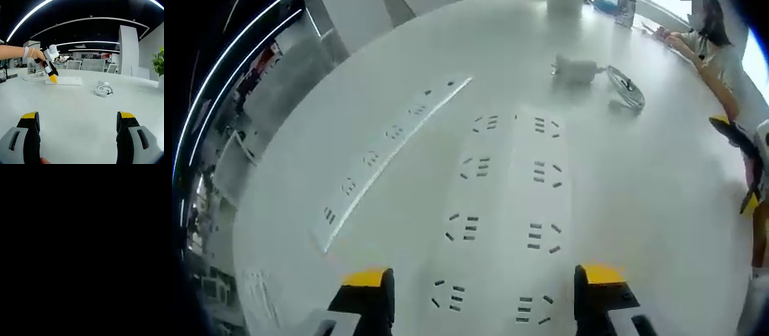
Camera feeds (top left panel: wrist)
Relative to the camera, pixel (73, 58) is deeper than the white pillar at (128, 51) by 2.9 m.
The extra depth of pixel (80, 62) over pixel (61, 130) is 1.9 m.
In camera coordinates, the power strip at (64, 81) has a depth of 0.4 m.
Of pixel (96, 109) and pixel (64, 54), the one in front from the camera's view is pixel (96, 109).
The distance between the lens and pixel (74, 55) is 4.8 m.
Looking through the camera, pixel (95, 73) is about 0.9 m away.
